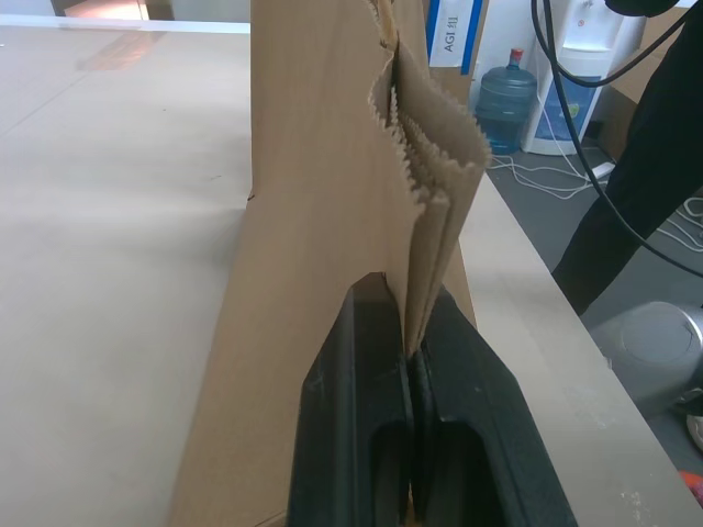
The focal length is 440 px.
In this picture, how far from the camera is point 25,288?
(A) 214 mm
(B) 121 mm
(A) 214 mm

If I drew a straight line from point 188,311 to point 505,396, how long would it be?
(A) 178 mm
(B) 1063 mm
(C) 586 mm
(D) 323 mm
(A) 178 mm

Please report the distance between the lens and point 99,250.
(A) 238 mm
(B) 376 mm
(A) 238 mm

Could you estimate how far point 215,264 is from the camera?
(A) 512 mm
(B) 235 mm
(B) 235 mm

